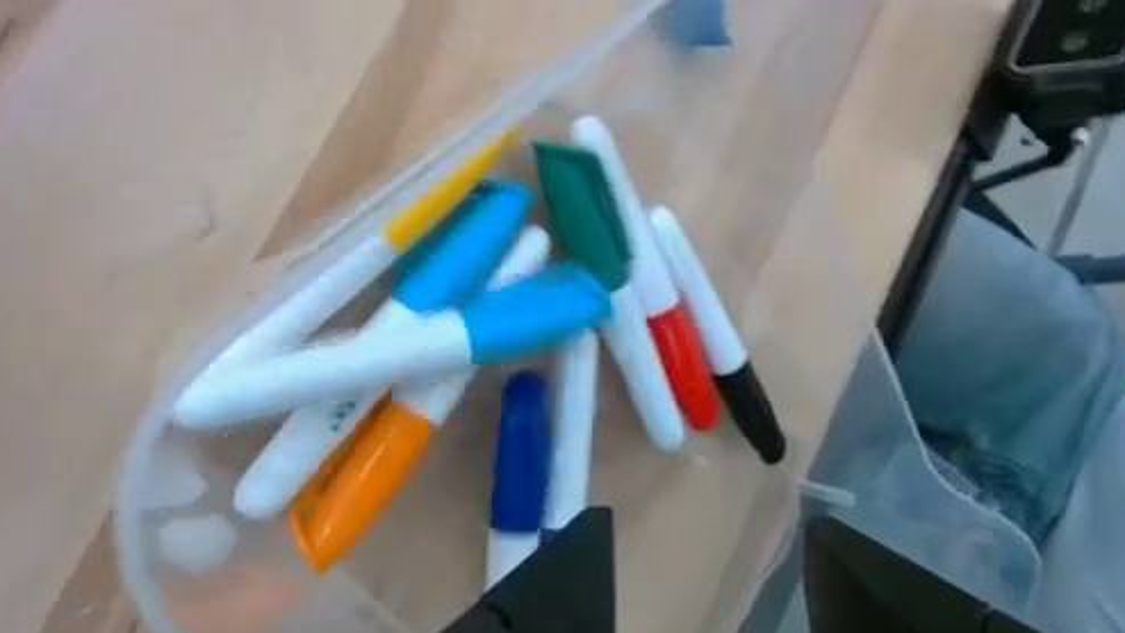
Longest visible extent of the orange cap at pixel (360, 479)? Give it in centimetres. 3 centimetres
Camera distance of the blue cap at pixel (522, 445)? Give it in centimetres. 17 centimetres
